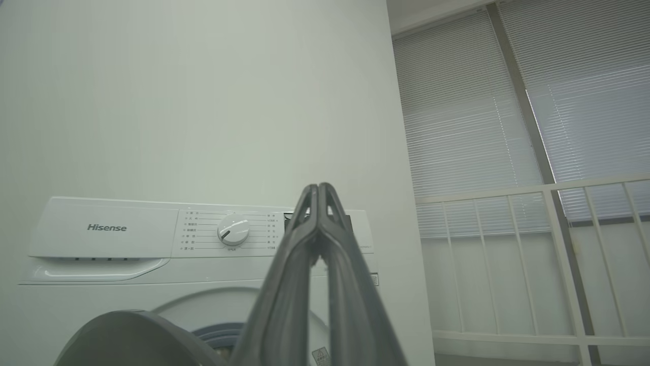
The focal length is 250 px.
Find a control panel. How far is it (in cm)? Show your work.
Location: (233, 232)
Edge pixels: (159, 258), (162, 203)
Size in the image = sqrt((162 - 159)**2 + (258 - 203)**2) = 55 px
Real size ~ 9.3 cm
Distance = focal length * real size / size in the image = 250 * 9.3 / 55 = 42.3 cm
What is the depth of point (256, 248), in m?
0.469
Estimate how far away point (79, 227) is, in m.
0.374
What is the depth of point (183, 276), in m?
0.409
